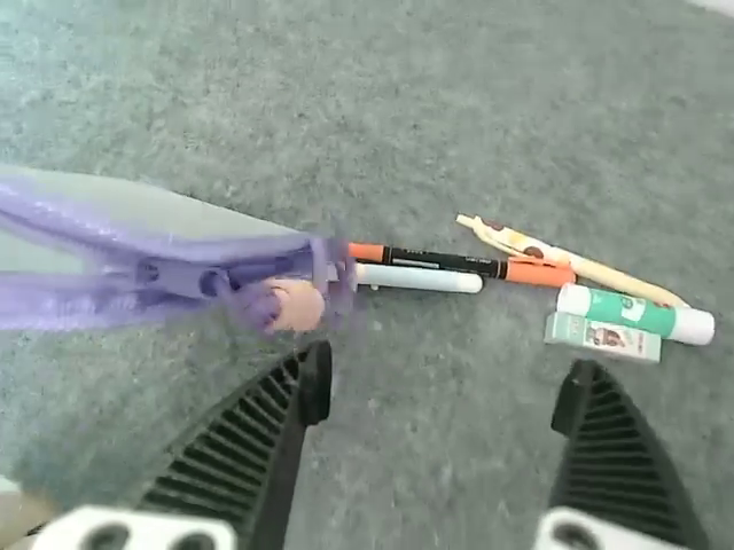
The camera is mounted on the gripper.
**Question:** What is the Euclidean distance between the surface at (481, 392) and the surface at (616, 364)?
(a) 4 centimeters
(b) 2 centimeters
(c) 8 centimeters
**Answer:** (c)

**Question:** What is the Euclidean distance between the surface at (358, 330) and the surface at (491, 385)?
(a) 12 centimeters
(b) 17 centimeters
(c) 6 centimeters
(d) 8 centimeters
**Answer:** (d)

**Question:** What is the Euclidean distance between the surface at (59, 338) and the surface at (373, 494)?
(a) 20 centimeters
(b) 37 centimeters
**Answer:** (a)

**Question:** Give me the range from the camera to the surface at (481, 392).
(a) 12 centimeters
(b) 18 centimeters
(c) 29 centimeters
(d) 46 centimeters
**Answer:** (c)

